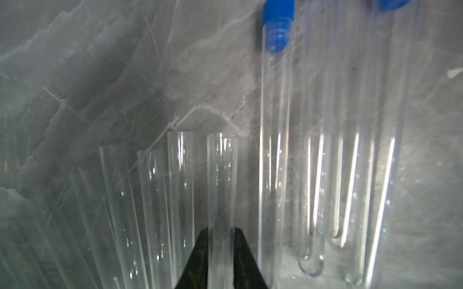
> How far is the tube at x=222, y=143 from the end of the gripper fingers, in inches?
2.0 in.
> How far is the blue stopper at x=278, y=9 from the end of the gripper fingers, in inches?
4.6 in.
